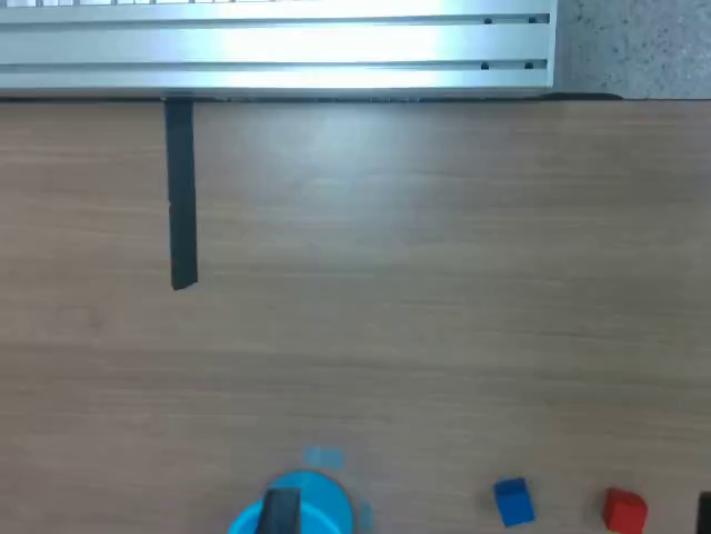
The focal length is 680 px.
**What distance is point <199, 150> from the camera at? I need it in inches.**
Roughly 22.3 inches from the viewpoint.

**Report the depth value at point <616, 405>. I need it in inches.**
21.5 inches.

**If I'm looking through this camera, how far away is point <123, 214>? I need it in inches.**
22.9 inches.

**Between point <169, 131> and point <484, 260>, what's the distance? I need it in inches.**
About 11.1 inches, straight-line.

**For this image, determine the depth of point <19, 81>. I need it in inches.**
19.9 inches.

